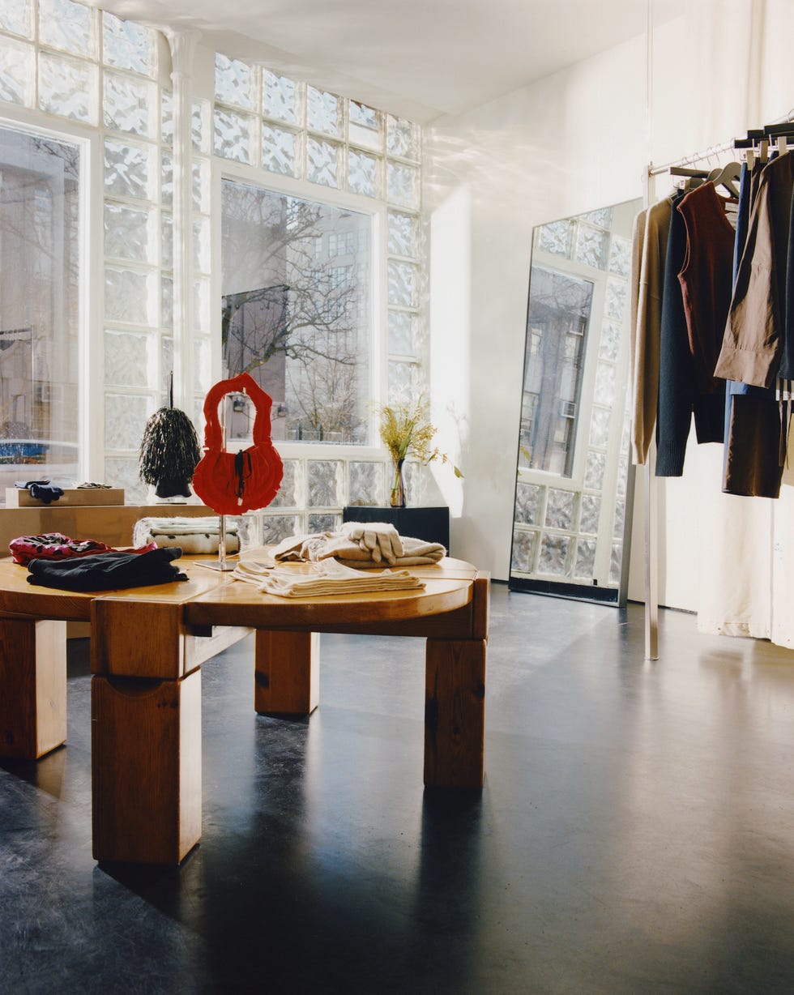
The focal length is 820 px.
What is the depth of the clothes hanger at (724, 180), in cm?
325.0
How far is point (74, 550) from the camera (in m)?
2.17
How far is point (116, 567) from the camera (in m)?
1.85
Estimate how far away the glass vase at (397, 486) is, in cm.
582.4
